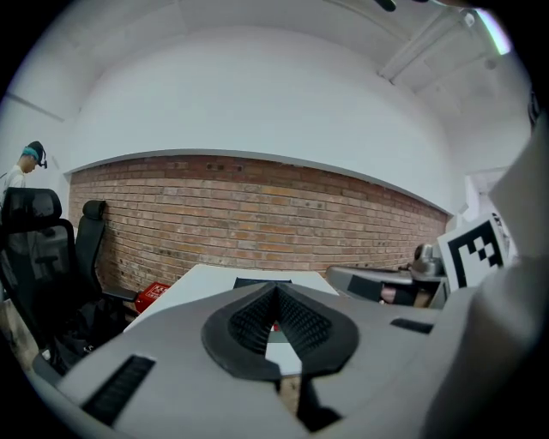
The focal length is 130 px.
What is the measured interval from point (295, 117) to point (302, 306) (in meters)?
0.864

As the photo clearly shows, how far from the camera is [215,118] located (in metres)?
0.580

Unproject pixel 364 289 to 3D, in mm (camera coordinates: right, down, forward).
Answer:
(94, 74, 110)

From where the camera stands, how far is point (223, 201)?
0.746m

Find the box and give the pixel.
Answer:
(262, 280)

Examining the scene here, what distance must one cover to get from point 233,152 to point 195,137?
0.782ft

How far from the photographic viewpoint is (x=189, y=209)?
0.721 meters

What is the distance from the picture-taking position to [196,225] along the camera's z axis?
0.731 m

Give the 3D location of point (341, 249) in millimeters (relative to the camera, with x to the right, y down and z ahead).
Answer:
(483, 215, 854)

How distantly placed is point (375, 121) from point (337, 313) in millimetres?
1282

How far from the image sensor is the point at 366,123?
0.696 metres

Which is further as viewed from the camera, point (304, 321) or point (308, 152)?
point (308, 152)

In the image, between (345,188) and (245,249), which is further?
(345,188)

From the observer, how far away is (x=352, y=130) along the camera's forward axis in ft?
2.235

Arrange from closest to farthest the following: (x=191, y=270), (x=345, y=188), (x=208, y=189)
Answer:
(x=191, y=270) → (x=208, y=189) → (x=345, y=188)

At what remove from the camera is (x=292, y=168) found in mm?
786

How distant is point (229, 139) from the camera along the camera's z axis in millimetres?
598

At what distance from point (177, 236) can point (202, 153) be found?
1.761 feet
